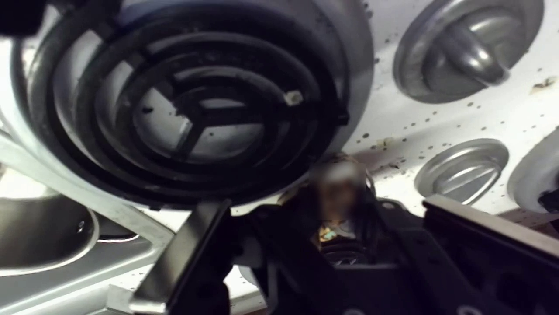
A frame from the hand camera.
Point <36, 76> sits four inches from the camera.
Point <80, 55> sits four inches from the camera.
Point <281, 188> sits six inches from the camera.
